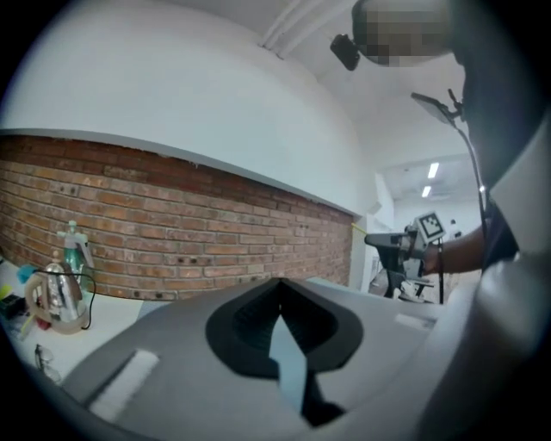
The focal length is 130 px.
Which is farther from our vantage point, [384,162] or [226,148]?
[384,162]

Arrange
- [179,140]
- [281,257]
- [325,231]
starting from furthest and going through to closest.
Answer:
[325,231], [281,257], [179,140]

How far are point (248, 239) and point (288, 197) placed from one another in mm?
412

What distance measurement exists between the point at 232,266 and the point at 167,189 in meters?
0.488

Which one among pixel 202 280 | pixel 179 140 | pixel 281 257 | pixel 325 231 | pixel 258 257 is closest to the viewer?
pixel 179 140

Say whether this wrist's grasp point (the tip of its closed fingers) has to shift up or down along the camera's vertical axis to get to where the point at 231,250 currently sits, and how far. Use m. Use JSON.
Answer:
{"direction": "down", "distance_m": 0.117}

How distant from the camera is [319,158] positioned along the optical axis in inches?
37.13

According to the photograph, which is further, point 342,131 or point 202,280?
point 342,131

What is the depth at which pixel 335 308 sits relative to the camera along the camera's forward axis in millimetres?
60

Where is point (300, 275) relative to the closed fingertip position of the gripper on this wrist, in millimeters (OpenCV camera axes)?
(182, 395, 847)

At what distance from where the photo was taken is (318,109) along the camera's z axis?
3.365 feet

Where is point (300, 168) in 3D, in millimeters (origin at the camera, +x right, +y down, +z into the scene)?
(162, -311, 796)

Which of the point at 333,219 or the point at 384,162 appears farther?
the point at 384,162

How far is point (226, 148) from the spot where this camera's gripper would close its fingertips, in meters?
0.579

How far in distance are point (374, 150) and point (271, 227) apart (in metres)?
1.947

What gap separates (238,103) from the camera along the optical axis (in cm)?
53.8

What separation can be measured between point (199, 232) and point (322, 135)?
1.182 m

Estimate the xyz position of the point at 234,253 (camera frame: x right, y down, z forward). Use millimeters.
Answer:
(-214, 191, 660)

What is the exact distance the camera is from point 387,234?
24.6 centimetres

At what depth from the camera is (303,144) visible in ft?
2.713

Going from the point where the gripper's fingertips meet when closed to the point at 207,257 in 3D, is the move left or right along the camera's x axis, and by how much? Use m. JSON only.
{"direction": "left", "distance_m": 0.335}

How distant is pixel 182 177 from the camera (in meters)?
0.514

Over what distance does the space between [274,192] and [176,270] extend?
2.256 ft

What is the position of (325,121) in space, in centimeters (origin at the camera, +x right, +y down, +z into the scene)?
(49.9, -95.6, 108.0)

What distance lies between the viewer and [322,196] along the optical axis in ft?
3.061

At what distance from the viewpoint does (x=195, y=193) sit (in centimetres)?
55.2

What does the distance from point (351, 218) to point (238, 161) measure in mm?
1620
